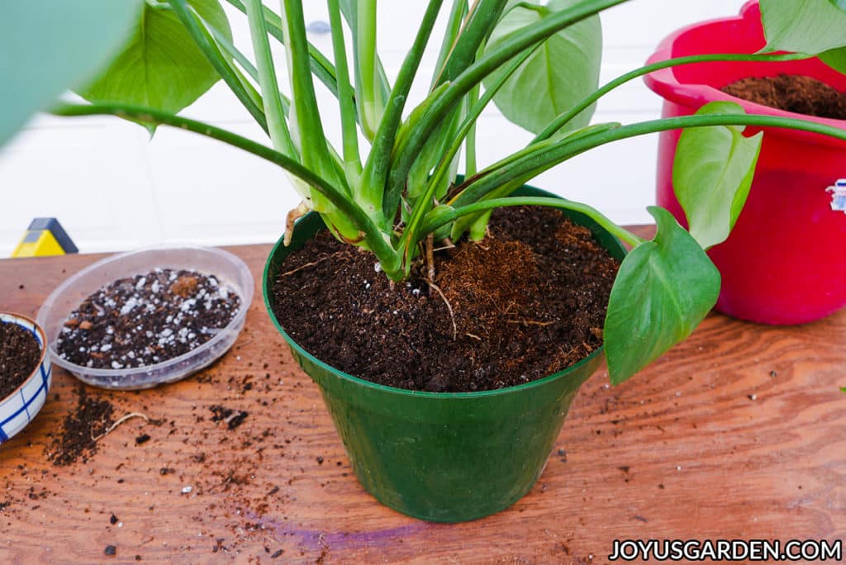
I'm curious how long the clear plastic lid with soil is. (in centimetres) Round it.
17
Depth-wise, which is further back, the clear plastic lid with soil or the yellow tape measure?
yellow tape measure
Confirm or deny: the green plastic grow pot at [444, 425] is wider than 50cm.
no
